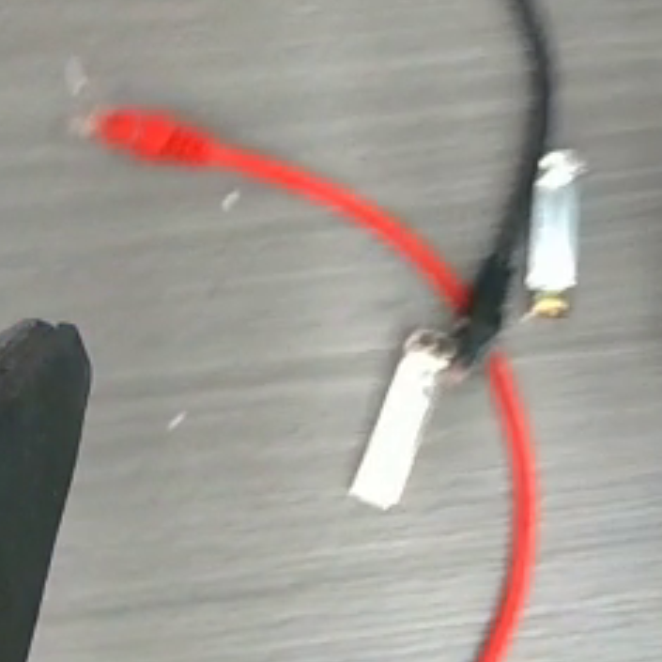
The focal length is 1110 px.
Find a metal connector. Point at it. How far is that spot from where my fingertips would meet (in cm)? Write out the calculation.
Where the fingertips would meet: at (400, 347), depth: about 14.9 cm
Metal connector: at (550, 274), depth: about 35.8 cm
Ahead = object depth - fingertip depth = 35.8 - 14.9 = 20.9 cm
Right of the fingertips: about 4.4 cm
Down from the fingertips: about 0.2 cm
Straight-line distance = sqrt(ahead^2 + right^2 + down^2) = sqrt(20.9^2 + 4.4^2 + 0.2^2) = 21.4 cm
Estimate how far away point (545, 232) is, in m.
0.36
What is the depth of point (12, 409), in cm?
12.2
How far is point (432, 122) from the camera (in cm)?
37.2
